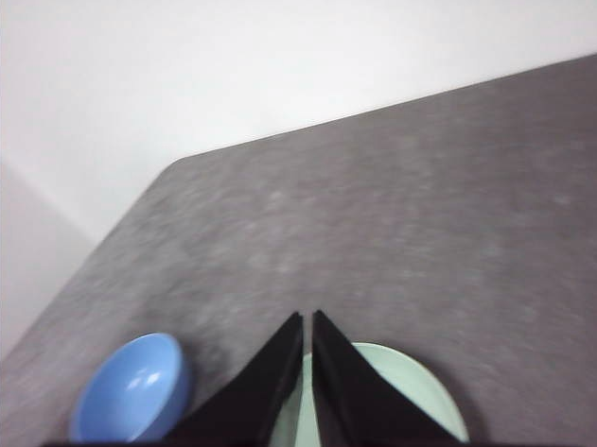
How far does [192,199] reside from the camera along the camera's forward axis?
33.28 inches

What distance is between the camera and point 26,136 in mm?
1231

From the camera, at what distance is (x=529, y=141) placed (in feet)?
1.673

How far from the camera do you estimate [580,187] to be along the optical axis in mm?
426

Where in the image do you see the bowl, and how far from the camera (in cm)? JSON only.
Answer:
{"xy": [133, 389], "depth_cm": 51.3}

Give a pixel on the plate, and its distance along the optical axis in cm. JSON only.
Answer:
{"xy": [416, 385], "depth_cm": 34.4}

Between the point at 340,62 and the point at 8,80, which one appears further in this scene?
the point at 8,80

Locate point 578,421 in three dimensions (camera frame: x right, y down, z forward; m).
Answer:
(0.192, 0.137, 0.289)

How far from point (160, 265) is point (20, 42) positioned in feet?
2.092

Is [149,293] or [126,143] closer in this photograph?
[149,293]

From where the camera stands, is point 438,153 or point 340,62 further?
point 340,62

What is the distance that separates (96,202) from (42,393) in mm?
857

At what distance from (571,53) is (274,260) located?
49.3 cm

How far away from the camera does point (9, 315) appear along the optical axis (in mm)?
1344

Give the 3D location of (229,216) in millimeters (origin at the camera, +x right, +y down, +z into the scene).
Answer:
(-118, -11, 728)

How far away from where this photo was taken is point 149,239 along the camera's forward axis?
0.807 metres

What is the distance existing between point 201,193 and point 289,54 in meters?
0.311

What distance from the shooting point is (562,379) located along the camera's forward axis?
1.025 ft

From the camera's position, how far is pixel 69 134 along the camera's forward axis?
1.145 m
